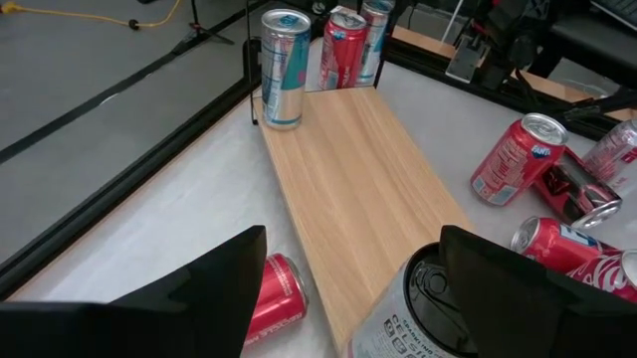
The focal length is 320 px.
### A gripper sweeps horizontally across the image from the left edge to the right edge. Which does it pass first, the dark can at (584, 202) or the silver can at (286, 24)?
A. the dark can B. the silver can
B

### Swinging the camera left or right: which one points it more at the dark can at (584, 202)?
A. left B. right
B

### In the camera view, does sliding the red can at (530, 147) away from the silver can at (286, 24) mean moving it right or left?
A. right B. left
A

